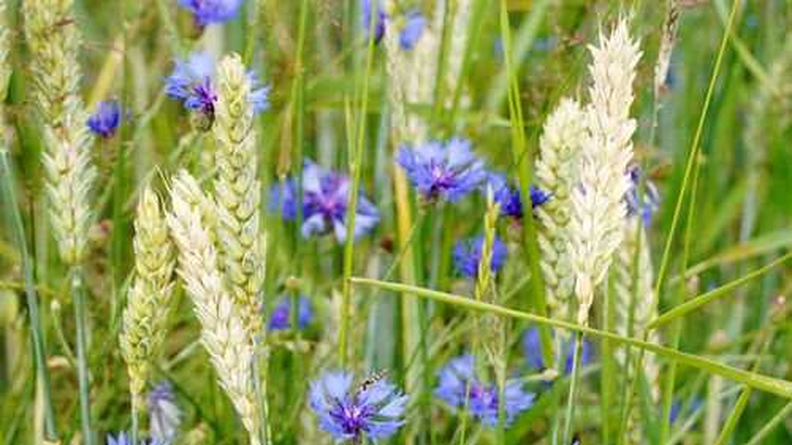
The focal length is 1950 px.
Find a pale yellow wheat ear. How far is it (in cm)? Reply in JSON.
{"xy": [604, 163], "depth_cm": 53.9}
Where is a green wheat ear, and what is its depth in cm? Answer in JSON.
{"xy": [238, 190], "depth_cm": 54.4}
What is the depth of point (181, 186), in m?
0.528
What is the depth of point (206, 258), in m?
0.523
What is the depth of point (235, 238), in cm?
54.6
